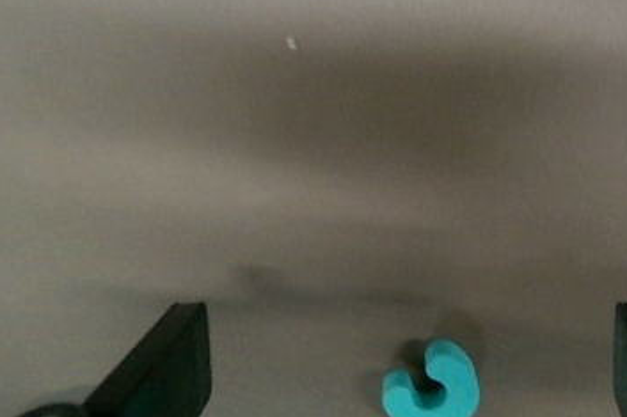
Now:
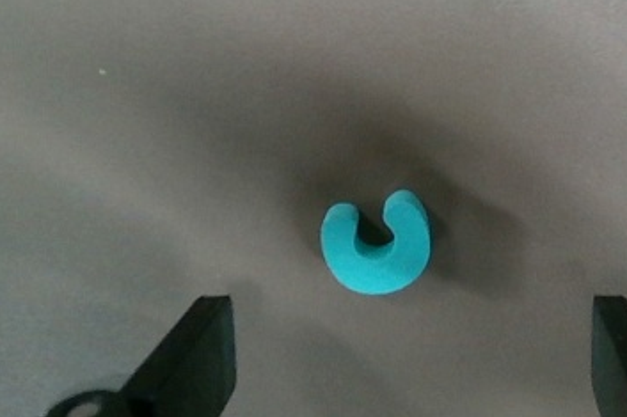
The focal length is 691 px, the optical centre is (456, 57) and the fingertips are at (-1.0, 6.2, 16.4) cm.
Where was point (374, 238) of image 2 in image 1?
[430, 388]
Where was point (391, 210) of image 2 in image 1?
[433, 365]
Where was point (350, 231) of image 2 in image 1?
[407, 394]
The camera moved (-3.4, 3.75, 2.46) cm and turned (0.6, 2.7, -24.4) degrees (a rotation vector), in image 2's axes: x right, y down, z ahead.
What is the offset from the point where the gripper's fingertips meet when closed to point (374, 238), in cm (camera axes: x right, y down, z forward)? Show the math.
Match in image 1: (430, 388)
Lens distortion: small
Without the rotation = (430, 388) rotated by (-0.6, -2.7, 24.4) degrees = (260, 352)
Disparity in x = 260 - 374 = -114 px
Pixels from centre = 260 - 456 = -196 px
Depth = (focal length * move right - pixels from centre * move ahead) / disparity = (691 * (-3.4) - (-196) * 2.46) / (-114) = (-2349.4 - (-482.16)) / (-114) = -1867.24 / (-114) = 16.4 cm
Right of the camera = (x - centre x) * depth / focal length = (374 - 456) * 16.4 / 691 = -1.9 cm
Down from the camera = (y - centre y) * depth / focal length = (238 - 57) * 16.4 / 691 = 4.3 cm
From the fingertips = (right, down, depth) - fingertips = (-1.9, 4.3, 16.4) - (-1.0, 6.2, 16.4) = (-0.9, -1.9, 0.0) cm
Would closing now pinch that exact spot? no
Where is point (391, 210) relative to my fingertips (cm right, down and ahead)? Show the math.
Match in image 1: (433, 365)
Lens distortion: small
Without the rotation = (433, 365) rotated by (-0.6, -2.7, 24.4) degrees = (273, 331)
Disparity in y = 331 - 210 = 121 px
Pixels from centre = 331 - 57 = 274 px
Depth = (focal length * move down - pixels from centre * move ahead) / disparity = (691 * 3.75 - 274 * 2.46) / 121 = (2591.25 - 674.04) / 121 = 1917.21 / 121 = 15.8 cm
Right of the camera = (x - centre x) * depth / focal length = (391 - 456) * 15.8 / 691 = -1.5 cm
Down from the camera = (y - centre y) * depth / focal length = (210 - 57) * 15.8 / 691 = 3.5 cm
From the fingertips = (right, down, depth) - fingertips = (-1.5, 3.5, 15.8) - (-1.0, 6.2, 16.4) = (-0.5, -2.7, -0.6) cm
Would closing now pinch that exact spot? no
